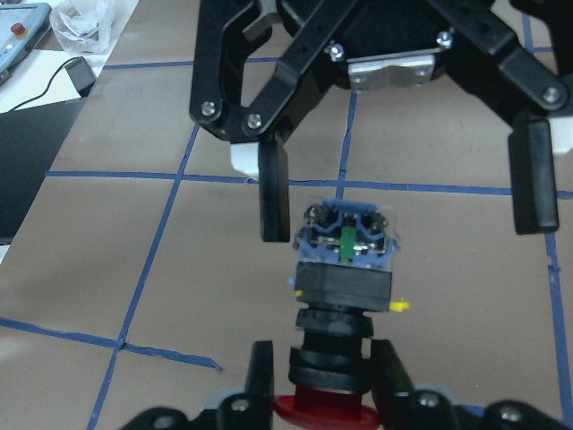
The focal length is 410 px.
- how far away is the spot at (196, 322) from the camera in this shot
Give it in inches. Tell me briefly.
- The spot at (196, 322) is at a depth of 19.4 inches.
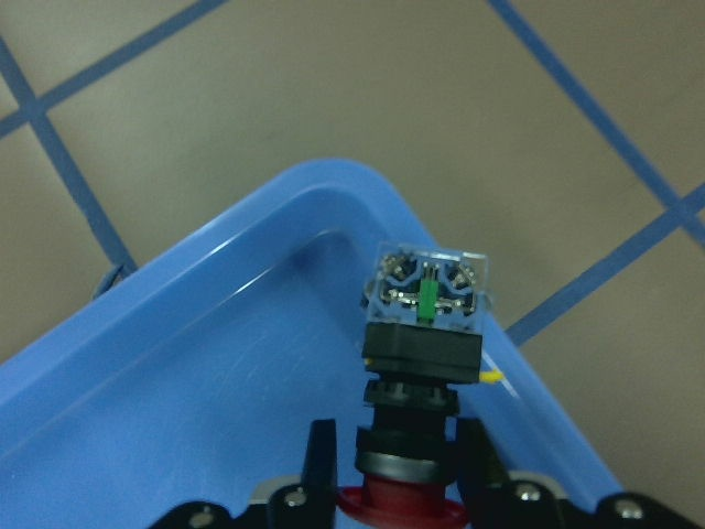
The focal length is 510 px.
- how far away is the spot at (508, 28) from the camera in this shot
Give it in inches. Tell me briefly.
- The spot at (508, 28) is at a depth of 12.0 inches.
